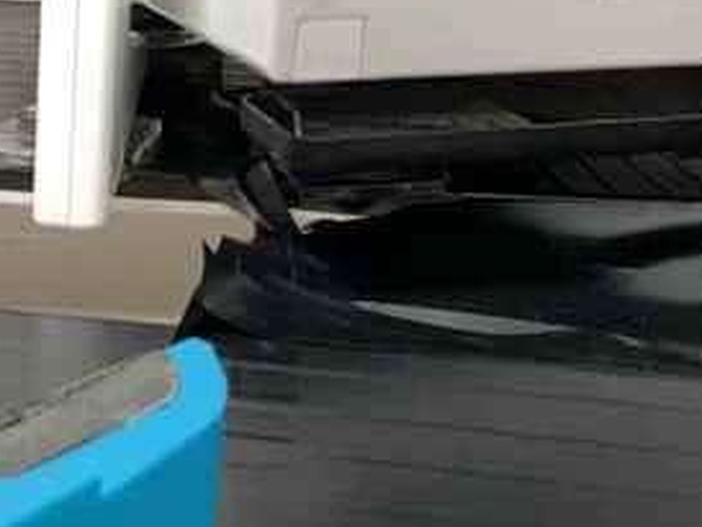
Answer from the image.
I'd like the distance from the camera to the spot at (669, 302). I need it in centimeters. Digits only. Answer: 32.6
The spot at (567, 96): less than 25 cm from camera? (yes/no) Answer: no
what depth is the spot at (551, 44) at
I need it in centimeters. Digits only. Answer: 31.2
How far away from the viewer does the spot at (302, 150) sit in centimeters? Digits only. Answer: 29.2
